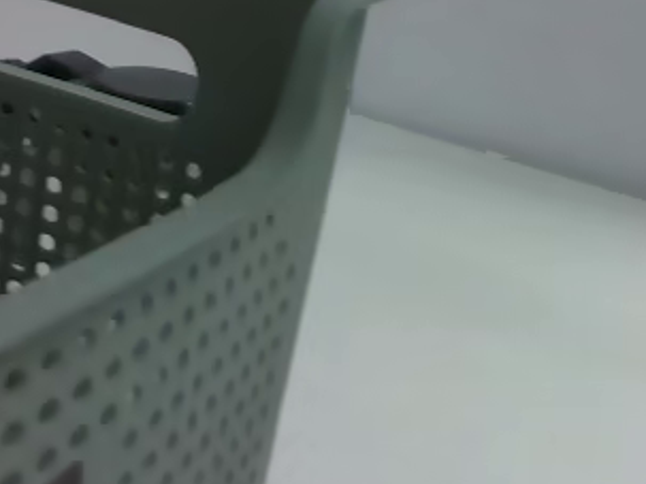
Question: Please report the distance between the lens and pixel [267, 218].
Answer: Pixel [267, 218] has a depth from the camera of 30.0 cm.

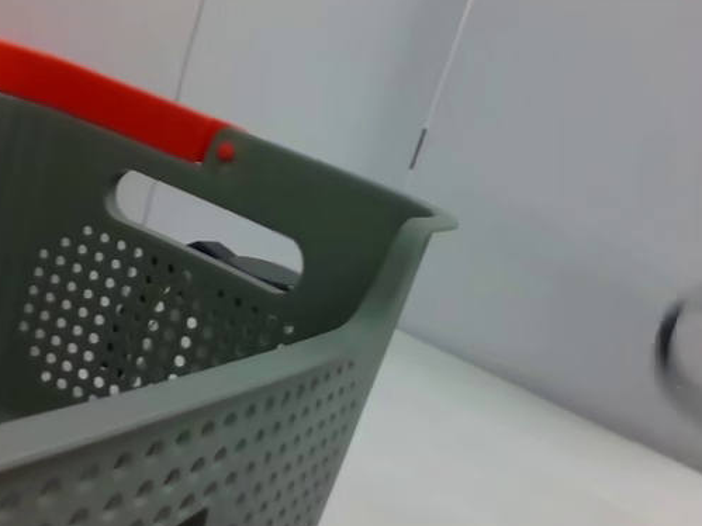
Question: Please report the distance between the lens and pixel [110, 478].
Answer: Pixel [110, 478] has a depth from the camera of 17.5 cm.

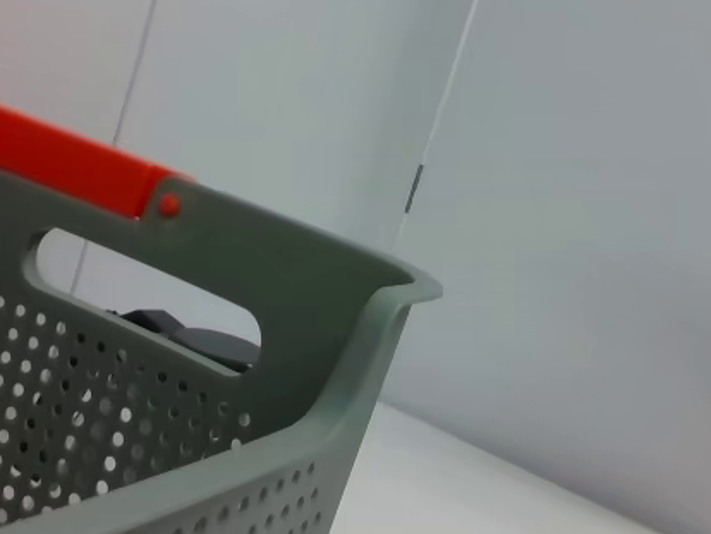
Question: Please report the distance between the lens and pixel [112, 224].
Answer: Pixel [112, 224] has a depth from the camera of 40.2 cm.

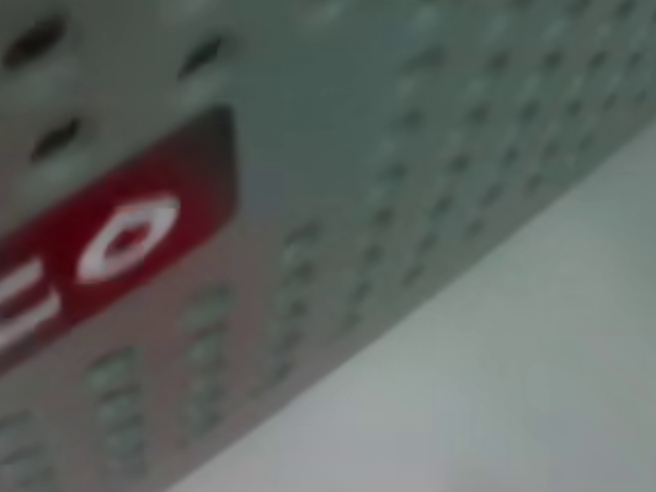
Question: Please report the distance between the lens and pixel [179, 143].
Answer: Pixel [179, 143] has a depth from the camera of 9.2 cm.

